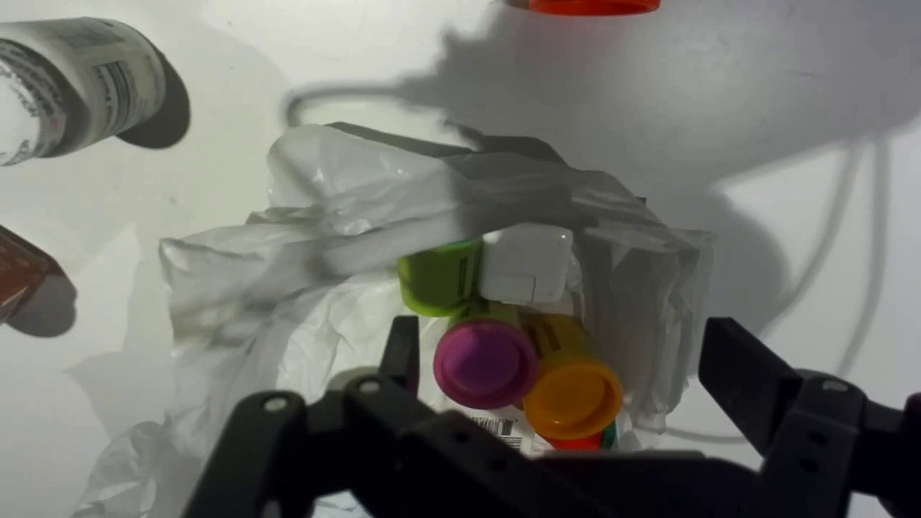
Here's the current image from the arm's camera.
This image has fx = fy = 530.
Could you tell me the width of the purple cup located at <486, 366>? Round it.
Looks like 5 cm.
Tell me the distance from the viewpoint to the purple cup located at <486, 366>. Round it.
Roughly 26 cm from the viewpoint.
